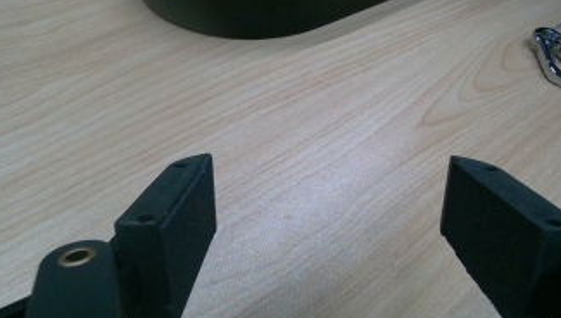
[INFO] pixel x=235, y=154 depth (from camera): 16.5 centimeters
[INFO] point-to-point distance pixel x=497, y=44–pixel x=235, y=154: 17.9 centimeters
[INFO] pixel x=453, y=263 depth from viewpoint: 13.5 centimeters
